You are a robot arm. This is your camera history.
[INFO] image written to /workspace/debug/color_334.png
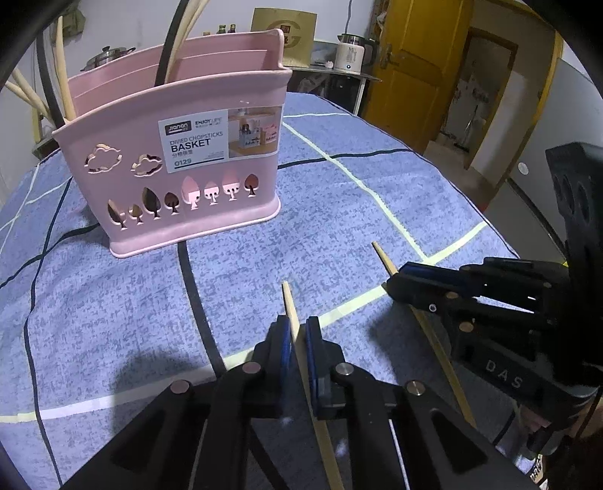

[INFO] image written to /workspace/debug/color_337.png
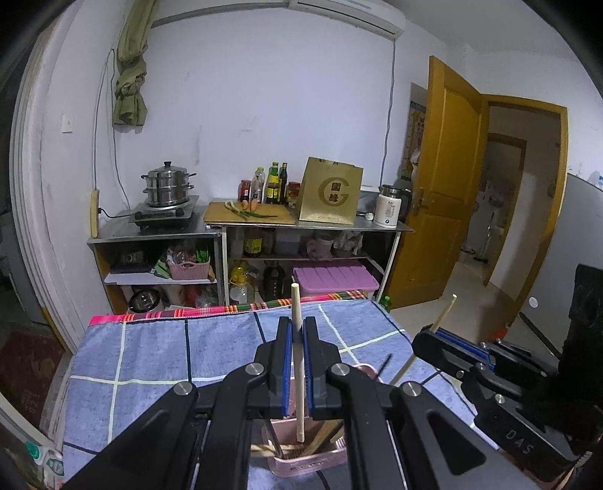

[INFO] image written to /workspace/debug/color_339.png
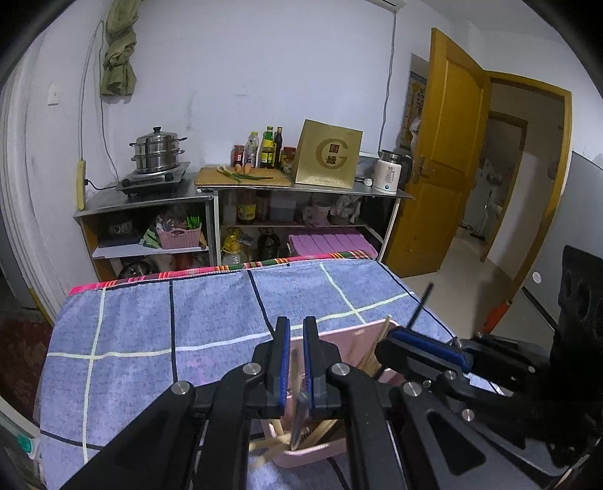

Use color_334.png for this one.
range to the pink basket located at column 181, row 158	11 cm.
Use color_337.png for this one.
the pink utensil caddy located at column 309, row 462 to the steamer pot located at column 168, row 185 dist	121 cm.
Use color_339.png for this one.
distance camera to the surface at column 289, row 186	102 cm.
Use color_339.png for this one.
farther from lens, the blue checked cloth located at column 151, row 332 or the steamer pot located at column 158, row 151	The steamer pot.
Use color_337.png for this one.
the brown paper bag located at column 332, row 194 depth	110 cm.
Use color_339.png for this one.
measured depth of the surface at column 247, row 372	8 cm.
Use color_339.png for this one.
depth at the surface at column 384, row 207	141 cm.
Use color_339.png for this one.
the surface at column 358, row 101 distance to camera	125 cm.
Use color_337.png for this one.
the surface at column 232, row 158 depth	130 cm.
